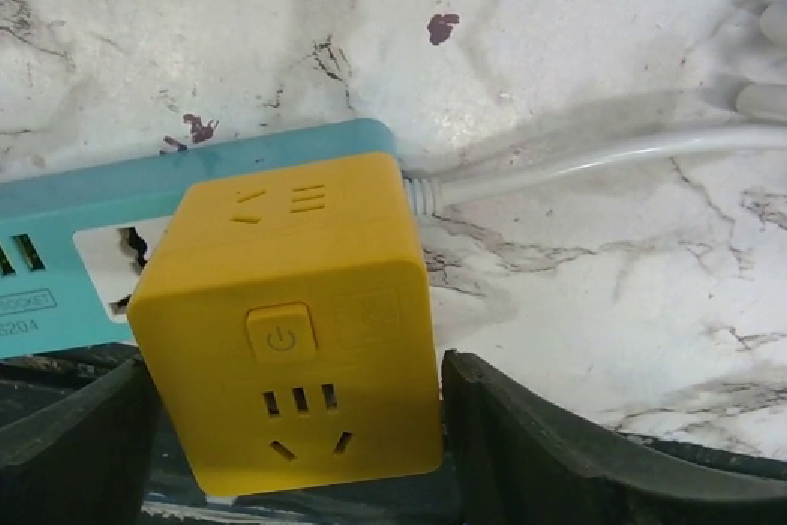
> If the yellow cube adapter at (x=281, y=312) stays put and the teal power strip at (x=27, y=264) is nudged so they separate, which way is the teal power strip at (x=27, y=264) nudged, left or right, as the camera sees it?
left
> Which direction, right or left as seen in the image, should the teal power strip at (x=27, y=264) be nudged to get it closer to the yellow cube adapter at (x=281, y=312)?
right
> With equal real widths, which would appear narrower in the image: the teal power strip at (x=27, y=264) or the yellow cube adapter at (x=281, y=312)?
the teal power strip
